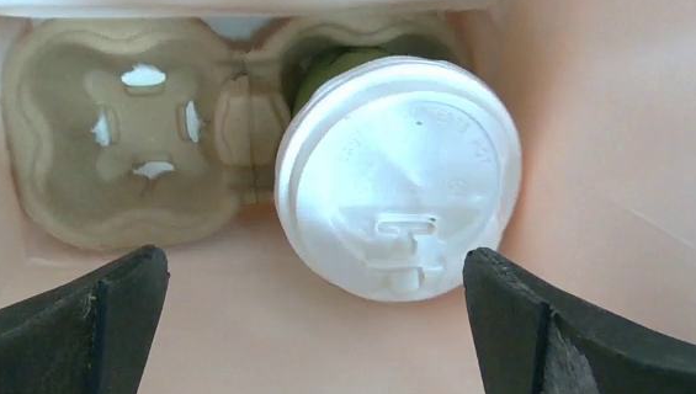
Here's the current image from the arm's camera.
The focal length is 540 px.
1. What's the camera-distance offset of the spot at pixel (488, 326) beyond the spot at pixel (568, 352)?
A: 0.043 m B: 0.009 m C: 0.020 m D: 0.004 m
A
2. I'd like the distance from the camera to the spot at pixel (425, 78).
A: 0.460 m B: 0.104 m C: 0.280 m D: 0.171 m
D
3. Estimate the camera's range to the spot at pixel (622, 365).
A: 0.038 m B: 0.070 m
B
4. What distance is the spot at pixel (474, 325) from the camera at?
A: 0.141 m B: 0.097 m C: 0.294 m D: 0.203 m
A
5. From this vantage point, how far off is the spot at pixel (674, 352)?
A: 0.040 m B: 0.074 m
B
